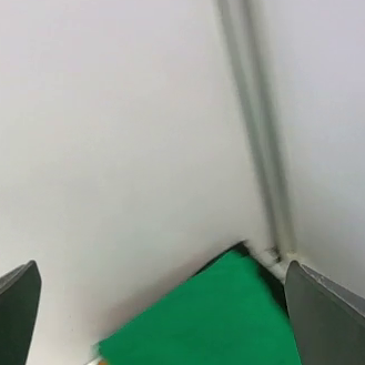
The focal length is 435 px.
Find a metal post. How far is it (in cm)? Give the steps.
Position in the image: (253, 114)
Endpoints: (241, 105), (270, 98)
Apparent size = sqrt((270 - 241)^2 + (105 - 98)^2) = 30 px
True size ≈ 3.0 cm
Depth = focal length * true size / apparent size = 435 * 3.0 / 30 = 43.5 cm
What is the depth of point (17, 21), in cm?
31.0
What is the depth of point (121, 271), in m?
0.532
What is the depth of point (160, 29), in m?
0.369
